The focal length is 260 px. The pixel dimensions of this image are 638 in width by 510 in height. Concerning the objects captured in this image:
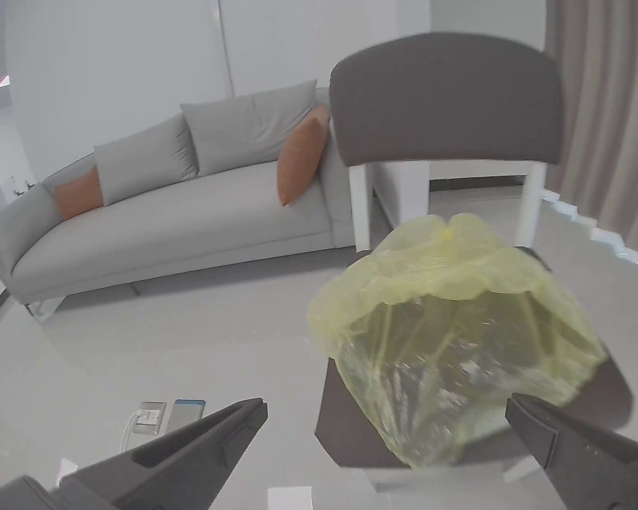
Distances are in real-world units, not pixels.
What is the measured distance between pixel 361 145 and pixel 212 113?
115.5 cm

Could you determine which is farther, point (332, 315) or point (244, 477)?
point (244, 477)

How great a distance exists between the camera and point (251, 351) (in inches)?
35.80

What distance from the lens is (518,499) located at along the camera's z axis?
1.094 ft

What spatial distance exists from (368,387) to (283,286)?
95.1cm

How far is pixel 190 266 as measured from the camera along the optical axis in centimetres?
117.1

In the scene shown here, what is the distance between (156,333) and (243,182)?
75.2 centimetres

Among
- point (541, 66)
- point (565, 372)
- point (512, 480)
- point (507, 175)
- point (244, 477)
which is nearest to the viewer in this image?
point (565, 372)

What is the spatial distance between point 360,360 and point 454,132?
0.37 metres

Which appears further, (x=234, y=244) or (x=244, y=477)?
(x=234, y=244)

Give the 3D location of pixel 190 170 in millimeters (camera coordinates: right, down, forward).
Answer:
(-713, -459, 1388)

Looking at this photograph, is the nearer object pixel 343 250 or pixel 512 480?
pixel 512 480

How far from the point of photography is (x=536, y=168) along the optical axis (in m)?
0.37

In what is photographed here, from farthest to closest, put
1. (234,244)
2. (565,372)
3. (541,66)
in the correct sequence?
(234,244)
(541,66)
(565,372)

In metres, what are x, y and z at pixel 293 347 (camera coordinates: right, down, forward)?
(-0.094, 0.314, 0.890)

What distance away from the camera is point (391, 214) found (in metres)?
1.31

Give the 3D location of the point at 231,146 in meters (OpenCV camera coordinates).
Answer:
(-0.451, -0.537, 1.280)

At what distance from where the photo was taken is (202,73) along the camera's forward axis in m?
1.42

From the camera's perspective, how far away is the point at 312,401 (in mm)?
707

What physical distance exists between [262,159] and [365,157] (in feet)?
3.29

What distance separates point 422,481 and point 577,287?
1007mm

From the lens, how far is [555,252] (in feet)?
3.21

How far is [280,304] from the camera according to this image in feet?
3.55
